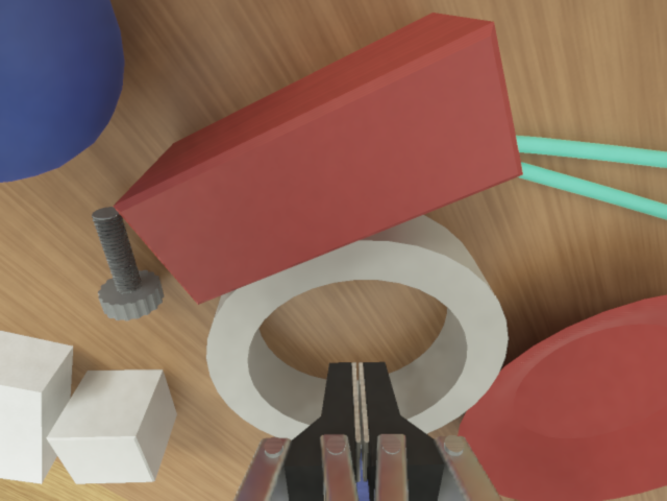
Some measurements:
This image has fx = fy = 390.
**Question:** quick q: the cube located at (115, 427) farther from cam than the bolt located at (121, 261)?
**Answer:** Yep

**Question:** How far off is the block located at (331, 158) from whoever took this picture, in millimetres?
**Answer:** 75 millimetres

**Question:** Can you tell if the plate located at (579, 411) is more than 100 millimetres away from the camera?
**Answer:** Yep

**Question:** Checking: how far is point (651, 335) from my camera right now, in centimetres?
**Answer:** 16.2 centimetres

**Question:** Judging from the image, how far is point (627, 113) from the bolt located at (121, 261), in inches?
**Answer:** 6.3 inches

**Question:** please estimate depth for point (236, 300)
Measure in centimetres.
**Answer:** 11.8 centimetres

